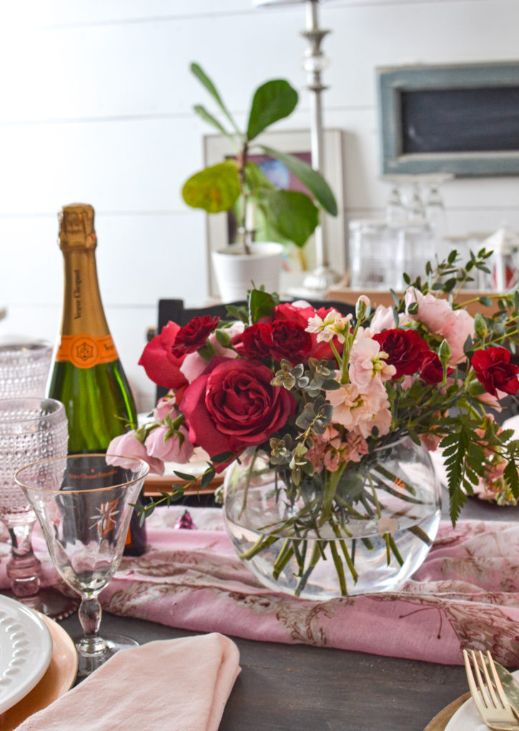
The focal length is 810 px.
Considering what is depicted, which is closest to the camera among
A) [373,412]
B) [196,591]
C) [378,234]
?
[373,412]

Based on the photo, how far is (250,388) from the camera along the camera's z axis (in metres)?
0.55

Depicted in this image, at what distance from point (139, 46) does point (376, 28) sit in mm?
792

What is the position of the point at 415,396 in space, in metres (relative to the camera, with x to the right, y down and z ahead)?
(0.11, 0.02, 0.59)

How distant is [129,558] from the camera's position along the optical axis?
0.76 m

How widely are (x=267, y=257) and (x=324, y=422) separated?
126 centimetres

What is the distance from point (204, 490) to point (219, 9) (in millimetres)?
2137

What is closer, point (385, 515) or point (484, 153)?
point (385, 515)

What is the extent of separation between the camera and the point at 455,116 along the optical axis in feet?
8.23

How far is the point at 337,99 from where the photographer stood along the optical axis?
8.59 ft

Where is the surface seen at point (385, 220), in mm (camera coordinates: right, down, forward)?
(373, -430, 2406)

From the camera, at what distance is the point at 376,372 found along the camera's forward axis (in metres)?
0.53

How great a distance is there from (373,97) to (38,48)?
1189mm

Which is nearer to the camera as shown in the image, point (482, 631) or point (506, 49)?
point (482, 631)

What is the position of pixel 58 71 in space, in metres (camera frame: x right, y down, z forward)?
(-0.70, -1.03, 2.84)

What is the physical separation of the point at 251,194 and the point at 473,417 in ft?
5.11

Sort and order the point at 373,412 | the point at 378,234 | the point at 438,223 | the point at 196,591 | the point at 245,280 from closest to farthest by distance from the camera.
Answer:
1. the point at 373,412
2. the point at 196,591
3. the point at 245,280
4. the point at 378,234
5. the point at 438,223

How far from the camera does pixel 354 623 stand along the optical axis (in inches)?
24.4

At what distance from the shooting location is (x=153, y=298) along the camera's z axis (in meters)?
2.94

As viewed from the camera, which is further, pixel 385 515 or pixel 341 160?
pixel 341 160

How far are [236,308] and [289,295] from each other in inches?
72.4

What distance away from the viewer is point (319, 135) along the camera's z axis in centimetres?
233

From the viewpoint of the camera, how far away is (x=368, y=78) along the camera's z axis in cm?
259
